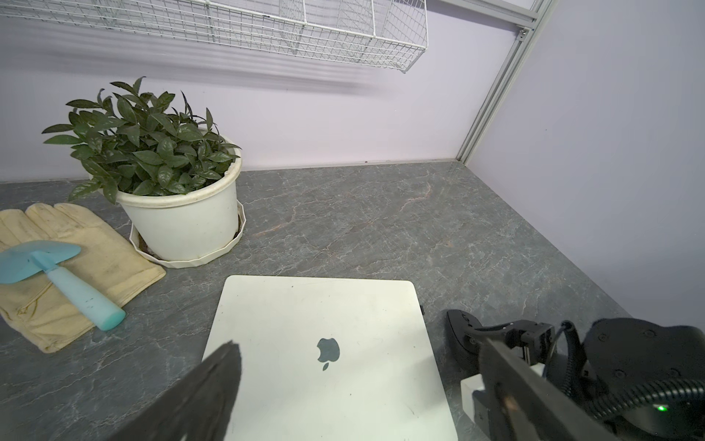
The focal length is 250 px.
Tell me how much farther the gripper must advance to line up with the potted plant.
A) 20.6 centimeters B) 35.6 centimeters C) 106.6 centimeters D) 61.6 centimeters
A
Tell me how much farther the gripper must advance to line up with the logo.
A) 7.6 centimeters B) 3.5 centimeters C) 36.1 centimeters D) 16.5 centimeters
D
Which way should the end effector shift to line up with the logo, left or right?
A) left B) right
A
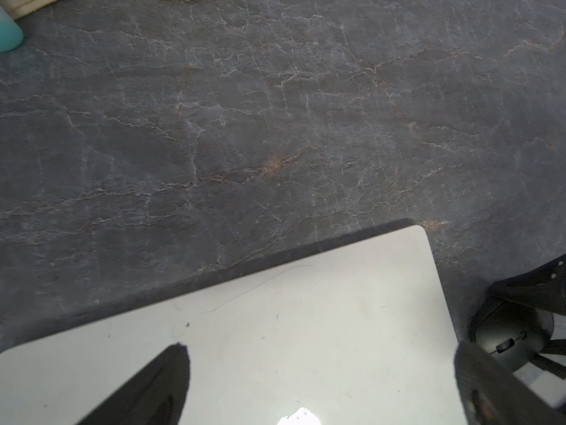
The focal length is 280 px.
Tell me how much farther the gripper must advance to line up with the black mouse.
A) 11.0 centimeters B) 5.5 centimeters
A
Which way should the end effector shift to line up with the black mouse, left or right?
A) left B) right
B
